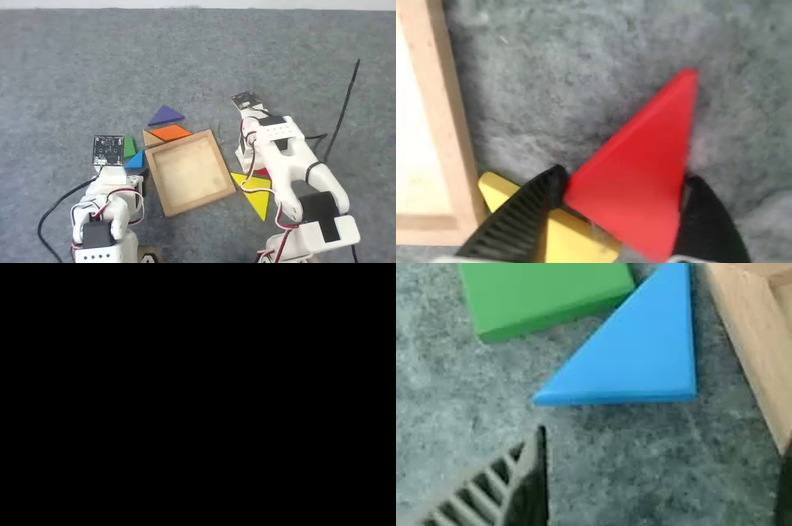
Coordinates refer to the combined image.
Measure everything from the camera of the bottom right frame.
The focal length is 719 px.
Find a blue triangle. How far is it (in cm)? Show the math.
Pixel: (634, 352)
Endpoints: (607, 320), (688, 398)
Span in pixels = √((688 − 607)² + (398 − 320)²) = 112 px
Real span ≈ 2.1 cm
Depth = focal length × real span / span in pixels = 719 × 2.1 / 112 = 13.5 cm
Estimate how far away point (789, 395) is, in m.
0.14
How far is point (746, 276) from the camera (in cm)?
14.4
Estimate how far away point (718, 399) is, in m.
0.14
